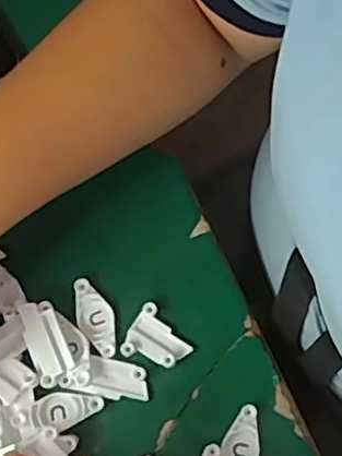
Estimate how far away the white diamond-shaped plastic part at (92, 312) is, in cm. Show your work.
Edge pixels: (79, 278), (111, 357)
Real size: about 5.6 cm
Size in pixels = sqrt((111 - 79)^2 + (357 - 278)^2) = 85 px
Focal length: about 650 px
Depth = focal length * real size / size in pixels = 650 * 5.6 / 85 = 42.8 cm
